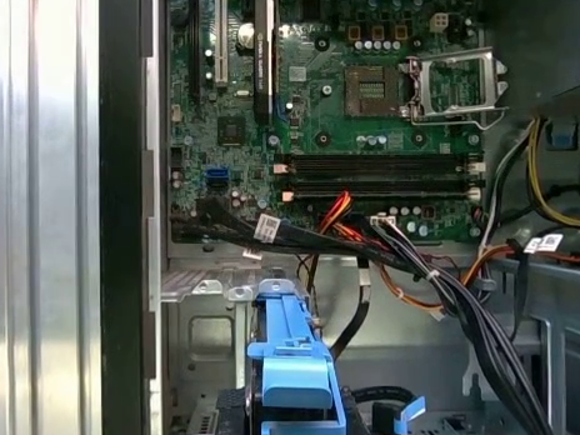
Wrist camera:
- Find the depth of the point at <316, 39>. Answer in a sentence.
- The point at <316, 39> sits about 15.2 in away.
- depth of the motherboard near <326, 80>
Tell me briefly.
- Somewhere near 15.3 in.
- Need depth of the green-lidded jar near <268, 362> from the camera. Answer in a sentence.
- I don't see the green-lidded jar anywhere in the frame.
